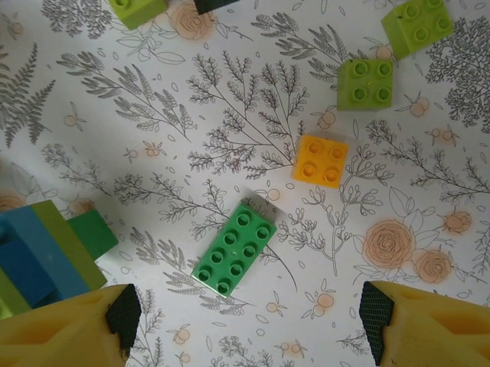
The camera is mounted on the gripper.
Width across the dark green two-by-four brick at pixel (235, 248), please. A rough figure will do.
roughly 3 cm
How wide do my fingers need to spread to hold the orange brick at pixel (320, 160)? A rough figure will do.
roughly 3 cm
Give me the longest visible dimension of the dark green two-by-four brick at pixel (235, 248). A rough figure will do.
roughly 6 cm
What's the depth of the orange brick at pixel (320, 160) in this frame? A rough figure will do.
roughly 20 cm
